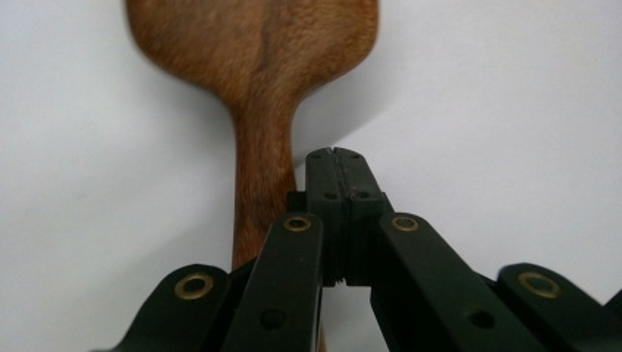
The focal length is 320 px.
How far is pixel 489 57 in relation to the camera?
144 mm

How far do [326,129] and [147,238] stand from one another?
7.8 centimetres

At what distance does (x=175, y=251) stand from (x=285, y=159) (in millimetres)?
54

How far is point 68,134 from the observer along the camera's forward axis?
11.9cm

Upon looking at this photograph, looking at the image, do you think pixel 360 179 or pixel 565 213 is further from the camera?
pixel 565 213

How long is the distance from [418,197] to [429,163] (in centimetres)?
1.5

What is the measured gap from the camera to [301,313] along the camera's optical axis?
0.050 m

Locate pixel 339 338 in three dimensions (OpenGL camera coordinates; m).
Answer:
(0.010, -0.058, -0.113)

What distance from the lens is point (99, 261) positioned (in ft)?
0.362

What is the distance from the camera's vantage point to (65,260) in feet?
0.359

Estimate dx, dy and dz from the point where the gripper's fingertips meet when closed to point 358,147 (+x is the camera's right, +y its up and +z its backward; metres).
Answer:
(0.009, 0.014, -0.017)

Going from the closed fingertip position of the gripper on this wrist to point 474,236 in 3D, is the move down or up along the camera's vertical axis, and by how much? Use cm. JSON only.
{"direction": "down", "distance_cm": 2.2}

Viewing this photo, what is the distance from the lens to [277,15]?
9.0cm

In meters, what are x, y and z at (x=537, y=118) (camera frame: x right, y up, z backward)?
(0.100, 0.026, -0.139)

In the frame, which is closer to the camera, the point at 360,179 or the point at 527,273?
the point at 527,273

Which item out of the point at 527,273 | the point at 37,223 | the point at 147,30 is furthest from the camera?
the point at 37,223

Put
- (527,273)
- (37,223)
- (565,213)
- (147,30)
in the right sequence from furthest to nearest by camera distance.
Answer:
(565,213), (37,223), (147,30), (527,273)

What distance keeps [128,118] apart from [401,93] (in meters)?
0.111

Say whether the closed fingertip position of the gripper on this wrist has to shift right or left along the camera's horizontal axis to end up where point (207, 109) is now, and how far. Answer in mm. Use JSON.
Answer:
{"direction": "left", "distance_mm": 51}

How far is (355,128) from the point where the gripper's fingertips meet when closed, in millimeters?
30

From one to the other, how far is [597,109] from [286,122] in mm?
146

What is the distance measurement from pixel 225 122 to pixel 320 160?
48mm

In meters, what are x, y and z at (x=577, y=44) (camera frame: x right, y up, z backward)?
(0.126, 0.063, -0.150)

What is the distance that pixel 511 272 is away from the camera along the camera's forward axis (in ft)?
0.199

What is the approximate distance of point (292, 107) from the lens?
0.098 metres

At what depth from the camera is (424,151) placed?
0.131 meters

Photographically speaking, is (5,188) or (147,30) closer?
(147,30)
